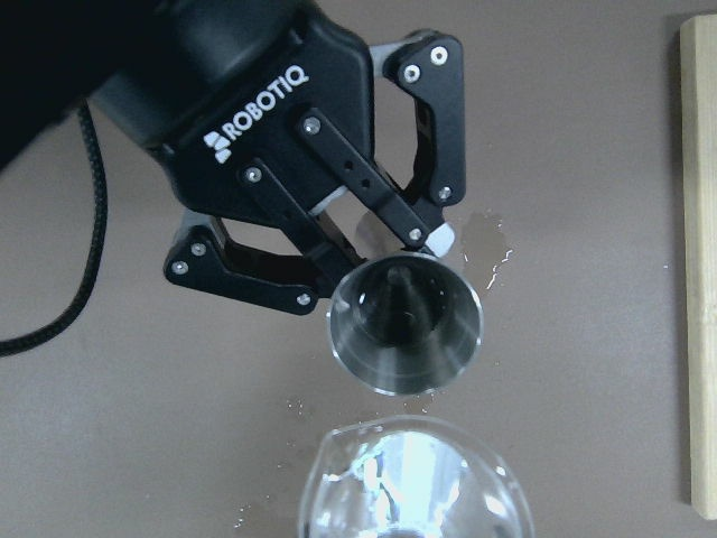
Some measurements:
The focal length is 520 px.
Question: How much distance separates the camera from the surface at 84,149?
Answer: 35.8cm

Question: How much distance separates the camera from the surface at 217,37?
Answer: 15.2cm

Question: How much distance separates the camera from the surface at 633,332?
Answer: 35.7cm

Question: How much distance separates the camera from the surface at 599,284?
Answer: 35.4cm

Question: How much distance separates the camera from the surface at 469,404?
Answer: 36.9cm

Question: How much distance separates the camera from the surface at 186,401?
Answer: 37.7cm

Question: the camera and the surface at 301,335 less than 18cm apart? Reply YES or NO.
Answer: NO

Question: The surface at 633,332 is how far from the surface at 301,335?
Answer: 23.0cm

